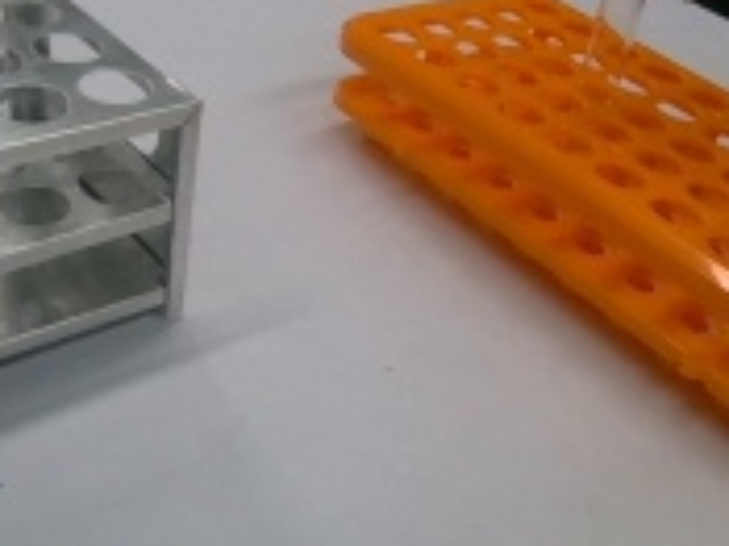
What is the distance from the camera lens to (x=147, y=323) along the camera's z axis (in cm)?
27.5

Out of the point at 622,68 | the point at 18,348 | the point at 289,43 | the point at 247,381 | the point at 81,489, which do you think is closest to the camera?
the point at 81,489

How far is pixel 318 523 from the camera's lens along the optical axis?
0.753 ft

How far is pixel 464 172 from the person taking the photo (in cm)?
34.0

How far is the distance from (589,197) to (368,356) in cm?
8.7

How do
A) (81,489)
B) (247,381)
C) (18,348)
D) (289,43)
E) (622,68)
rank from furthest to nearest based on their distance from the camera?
(289,43) → (622,68) → (247,381) → (18,348) → (81,489)

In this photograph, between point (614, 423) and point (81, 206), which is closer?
point (81, 206)

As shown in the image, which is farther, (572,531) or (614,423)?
(614,423)

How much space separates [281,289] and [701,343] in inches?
5.30

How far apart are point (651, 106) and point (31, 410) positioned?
25.1 cm

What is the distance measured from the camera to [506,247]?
13.52 inches

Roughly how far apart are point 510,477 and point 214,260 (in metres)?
0.12

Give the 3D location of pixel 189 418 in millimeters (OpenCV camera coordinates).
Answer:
(-49, 41, 249)

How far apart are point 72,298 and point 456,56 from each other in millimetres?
181

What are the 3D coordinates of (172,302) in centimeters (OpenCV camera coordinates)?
(-5.8, 0.9, 27.3)

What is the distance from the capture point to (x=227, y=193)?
33.8cm

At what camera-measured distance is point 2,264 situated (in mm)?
222

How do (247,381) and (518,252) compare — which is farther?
(518,252)

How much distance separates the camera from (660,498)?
25.9 cm

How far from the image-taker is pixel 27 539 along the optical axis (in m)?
0.21

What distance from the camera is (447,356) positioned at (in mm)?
290

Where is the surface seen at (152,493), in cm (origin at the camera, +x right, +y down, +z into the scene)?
(-5.4, 5.6, 22.6)

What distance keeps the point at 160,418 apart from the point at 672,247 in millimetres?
160
